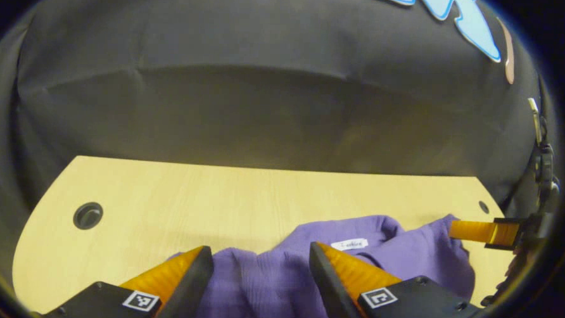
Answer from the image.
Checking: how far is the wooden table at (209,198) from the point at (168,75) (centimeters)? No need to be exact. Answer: 22 centimeters
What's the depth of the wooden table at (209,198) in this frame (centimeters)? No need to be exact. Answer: 27 centimeters
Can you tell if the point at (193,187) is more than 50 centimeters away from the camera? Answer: Nope
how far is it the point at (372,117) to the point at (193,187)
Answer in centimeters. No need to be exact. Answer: 30 centimeters
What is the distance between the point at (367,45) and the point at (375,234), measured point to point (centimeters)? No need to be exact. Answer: 29 centimeters
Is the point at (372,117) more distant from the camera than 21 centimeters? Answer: Yep
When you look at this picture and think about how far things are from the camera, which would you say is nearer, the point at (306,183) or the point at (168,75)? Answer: The point at (168,75)
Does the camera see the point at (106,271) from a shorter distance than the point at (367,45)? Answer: Yep
